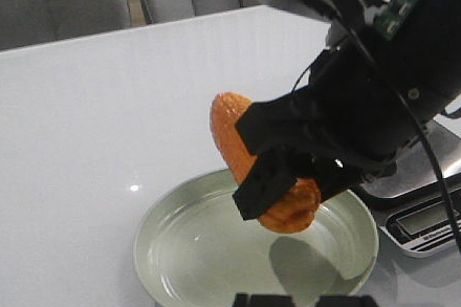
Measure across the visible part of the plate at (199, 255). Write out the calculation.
True size ≈ 18.9 cm
Opposite edges: (137, 234), (367, 276)
Apparent size = √((367 − 137)² + (276 − 234)²) = 234 px
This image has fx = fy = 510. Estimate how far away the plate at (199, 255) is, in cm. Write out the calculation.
Depth = focal length × true size ÷ apparent size = 510 × 18.9 ÷ 234 = 41.2 cm
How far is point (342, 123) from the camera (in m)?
0.29
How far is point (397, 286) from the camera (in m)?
0.42
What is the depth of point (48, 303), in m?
0.41
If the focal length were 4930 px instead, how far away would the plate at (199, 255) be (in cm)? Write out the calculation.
Depth = focal length × true size ÷ apparent size = 4930 × 18.9 ÷ 234 = 398.2 cm
